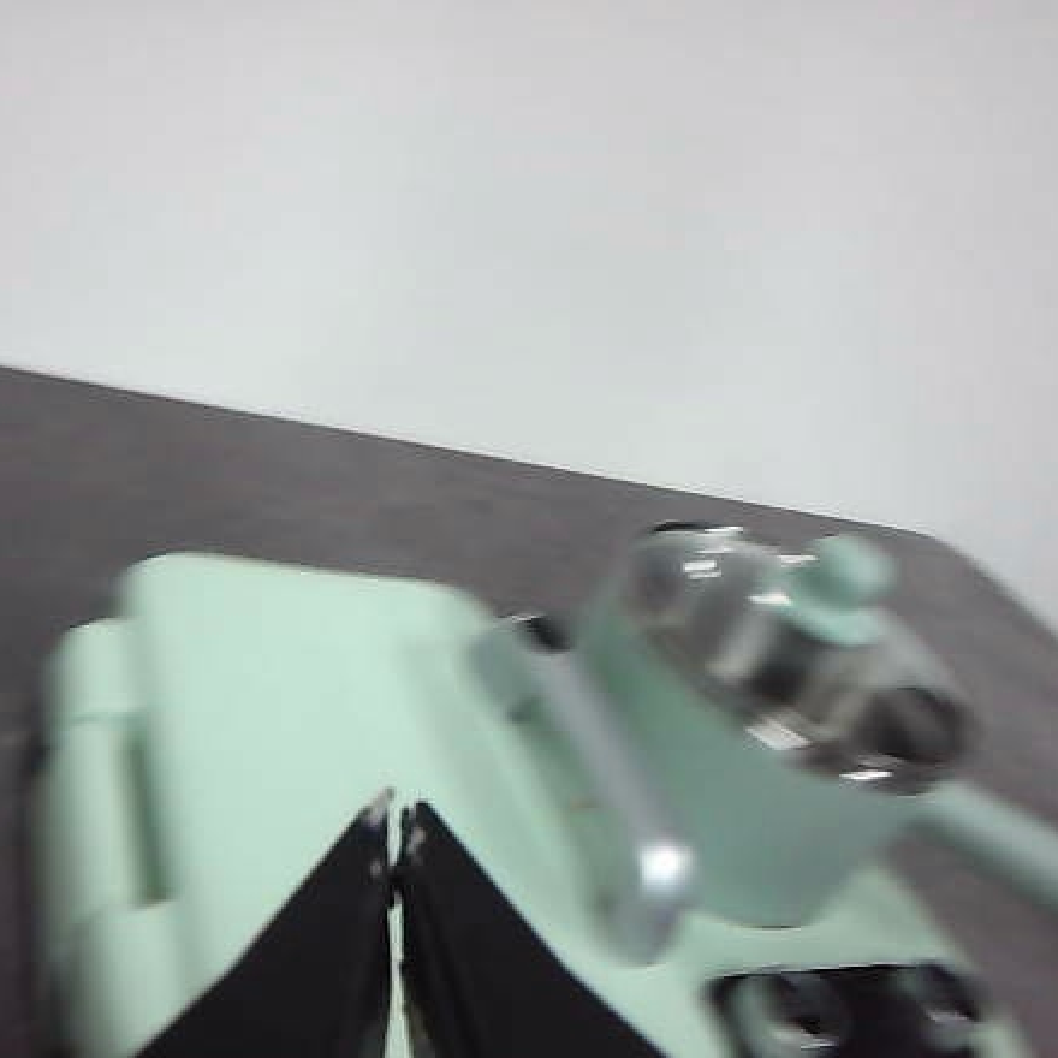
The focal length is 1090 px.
In this image, the depth of the lid located at <787, 636> is roughly 436 millimetres.
Taking its longest dimension, the lid located at <787, 636> measures about 148 millimetres.
